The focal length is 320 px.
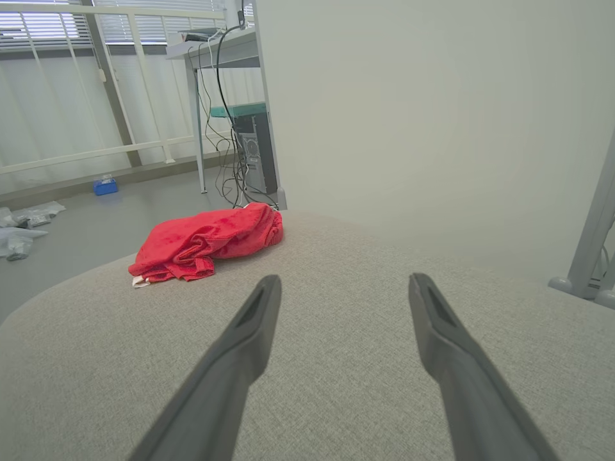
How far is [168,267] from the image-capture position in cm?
39.4

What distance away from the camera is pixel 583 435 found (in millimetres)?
156

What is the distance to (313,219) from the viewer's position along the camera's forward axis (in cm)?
55.4

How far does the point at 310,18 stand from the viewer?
33.06 inches

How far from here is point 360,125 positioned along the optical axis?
80.7cm

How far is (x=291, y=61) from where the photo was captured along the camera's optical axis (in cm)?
95.1

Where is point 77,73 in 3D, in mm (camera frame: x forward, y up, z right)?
(1933, 872, -1277)

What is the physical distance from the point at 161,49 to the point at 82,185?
3.103 ft

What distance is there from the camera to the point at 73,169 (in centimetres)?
203.4

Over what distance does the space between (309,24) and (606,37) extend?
65.4cm

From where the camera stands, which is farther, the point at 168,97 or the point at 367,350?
the point at 168,97

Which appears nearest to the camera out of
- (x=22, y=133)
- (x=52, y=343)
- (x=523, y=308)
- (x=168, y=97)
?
(x=523, y=308)

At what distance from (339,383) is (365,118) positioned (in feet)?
2.300

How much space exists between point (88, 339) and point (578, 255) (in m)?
0.701

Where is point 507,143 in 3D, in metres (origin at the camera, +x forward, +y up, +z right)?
(0.537, 0.155, 0.354)

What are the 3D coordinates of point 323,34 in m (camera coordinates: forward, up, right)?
(0.819, 0.486, 0.043)

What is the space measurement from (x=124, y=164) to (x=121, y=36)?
72.8cm

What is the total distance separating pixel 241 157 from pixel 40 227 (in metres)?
0.996

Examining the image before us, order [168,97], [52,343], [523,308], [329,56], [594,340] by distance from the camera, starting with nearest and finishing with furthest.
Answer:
[594,340], [523,308], [52,343], [329,56], [168,97]

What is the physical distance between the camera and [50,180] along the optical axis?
1.986 metres

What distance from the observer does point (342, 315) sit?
285mm

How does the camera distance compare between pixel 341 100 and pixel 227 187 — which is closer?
pixel 341 100

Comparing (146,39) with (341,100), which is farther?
(146,39)
